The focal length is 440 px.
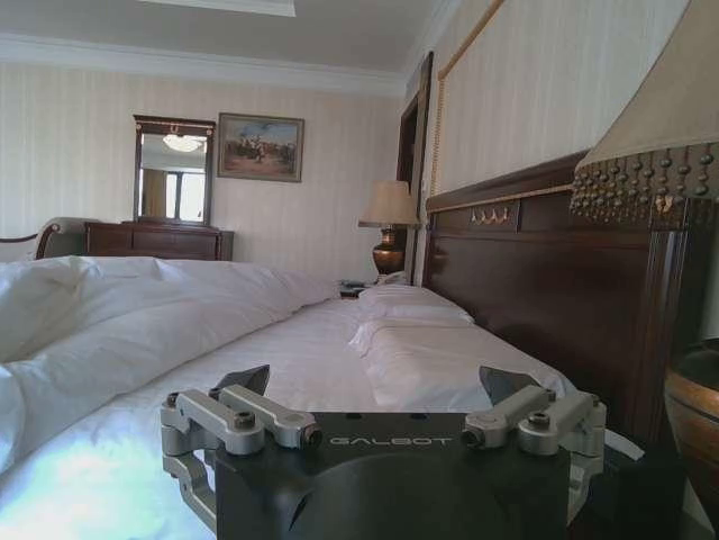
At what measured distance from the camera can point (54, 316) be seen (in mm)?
927

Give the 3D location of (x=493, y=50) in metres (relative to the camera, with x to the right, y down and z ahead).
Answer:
(0.587, -0.947, 1.850)

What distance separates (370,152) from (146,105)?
213.3 centimetres

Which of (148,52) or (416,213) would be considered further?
(148,52)

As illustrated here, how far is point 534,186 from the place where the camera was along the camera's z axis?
4.186 feet

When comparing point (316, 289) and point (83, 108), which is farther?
point (83, 108)

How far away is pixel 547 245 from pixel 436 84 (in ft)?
6.564

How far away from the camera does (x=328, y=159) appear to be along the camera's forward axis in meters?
4.227

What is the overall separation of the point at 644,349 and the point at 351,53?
365.2 cm

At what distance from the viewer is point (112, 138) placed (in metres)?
4.072

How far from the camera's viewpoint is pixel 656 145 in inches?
13.10

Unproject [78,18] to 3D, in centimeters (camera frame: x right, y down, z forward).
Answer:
(-218.9, -201.6, 344.1)

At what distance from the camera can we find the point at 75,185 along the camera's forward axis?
13.420 ft

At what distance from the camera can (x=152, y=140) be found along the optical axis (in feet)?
13.306

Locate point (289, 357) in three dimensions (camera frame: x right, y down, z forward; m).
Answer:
(-0.195, 0.248, 1.304)

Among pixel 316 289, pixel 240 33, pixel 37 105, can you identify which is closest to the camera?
pixel 316 289

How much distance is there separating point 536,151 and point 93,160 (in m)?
4.096

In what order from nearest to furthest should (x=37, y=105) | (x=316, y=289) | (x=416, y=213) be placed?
(x=316, y=289) → (x=416, y=213) → (x=37, y=105)

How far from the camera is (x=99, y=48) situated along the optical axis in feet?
13.050

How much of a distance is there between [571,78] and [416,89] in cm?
262.7

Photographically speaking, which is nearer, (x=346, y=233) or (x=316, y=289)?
(x=316, y=289)

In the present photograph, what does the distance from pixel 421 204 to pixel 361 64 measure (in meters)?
1.779

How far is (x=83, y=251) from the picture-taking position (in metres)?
3.814
